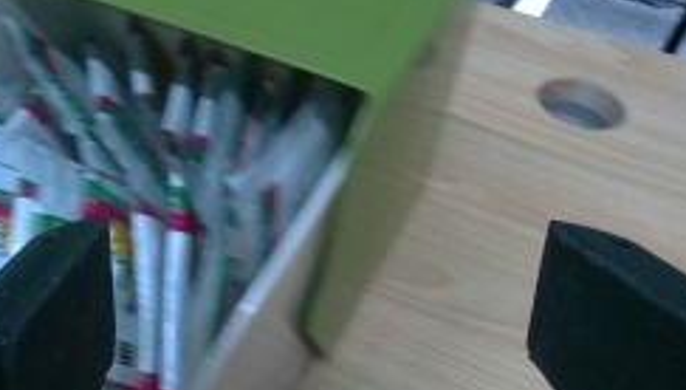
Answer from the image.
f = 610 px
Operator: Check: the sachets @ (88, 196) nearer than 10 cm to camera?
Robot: nope
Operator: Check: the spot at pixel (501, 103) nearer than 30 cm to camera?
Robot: nope
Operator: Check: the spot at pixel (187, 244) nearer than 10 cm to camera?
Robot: nope
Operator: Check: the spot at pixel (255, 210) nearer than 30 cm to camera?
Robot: yep
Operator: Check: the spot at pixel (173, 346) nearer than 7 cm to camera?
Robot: nope
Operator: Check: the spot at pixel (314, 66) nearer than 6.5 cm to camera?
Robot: nope
